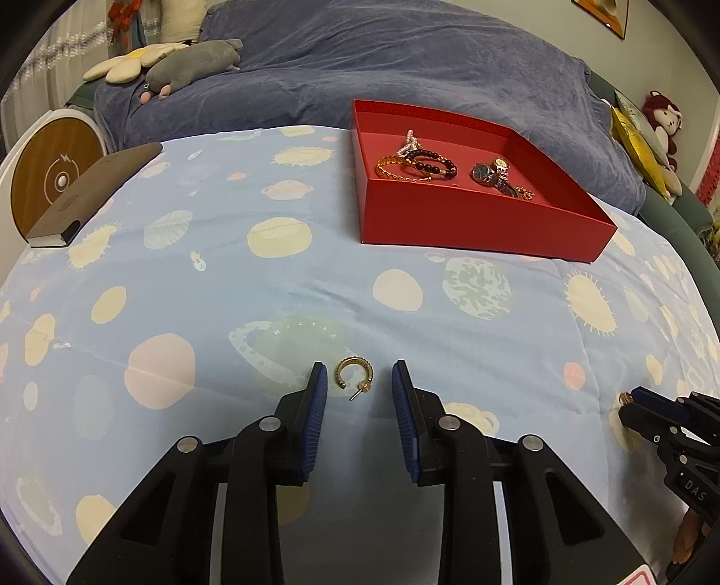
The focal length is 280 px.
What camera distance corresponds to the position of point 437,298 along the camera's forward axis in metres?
0.161

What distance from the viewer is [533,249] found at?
7.60 inches

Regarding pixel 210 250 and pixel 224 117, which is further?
pixel 224 117

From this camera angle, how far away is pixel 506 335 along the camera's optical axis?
0.150 meters

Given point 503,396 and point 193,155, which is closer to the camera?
point 503,396

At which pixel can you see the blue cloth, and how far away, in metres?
(314, 279), 0.161 metres

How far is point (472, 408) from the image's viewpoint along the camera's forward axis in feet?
0.400

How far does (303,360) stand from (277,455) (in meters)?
0.065

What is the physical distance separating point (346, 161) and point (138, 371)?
26.0cm

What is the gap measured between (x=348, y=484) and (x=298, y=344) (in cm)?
7.1

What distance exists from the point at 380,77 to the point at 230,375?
0.920 metres

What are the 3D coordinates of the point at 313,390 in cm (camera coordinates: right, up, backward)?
(-1.8, -3.3, -9.9)

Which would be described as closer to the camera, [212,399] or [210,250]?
[212,399]

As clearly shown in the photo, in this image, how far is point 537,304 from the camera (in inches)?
6.61

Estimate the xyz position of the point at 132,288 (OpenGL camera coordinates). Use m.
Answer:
(-0.157, 0.009, -0.143)

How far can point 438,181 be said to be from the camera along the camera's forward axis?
0.841 ft

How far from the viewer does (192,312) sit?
139mm

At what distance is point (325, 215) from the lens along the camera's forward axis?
0.199m
